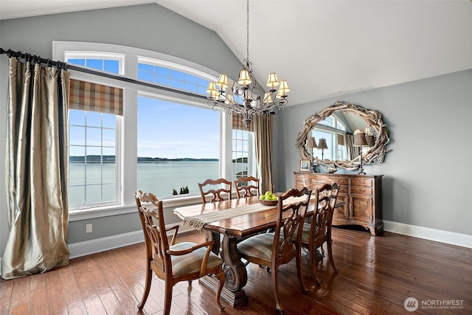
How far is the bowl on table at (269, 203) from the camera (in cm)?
277.5
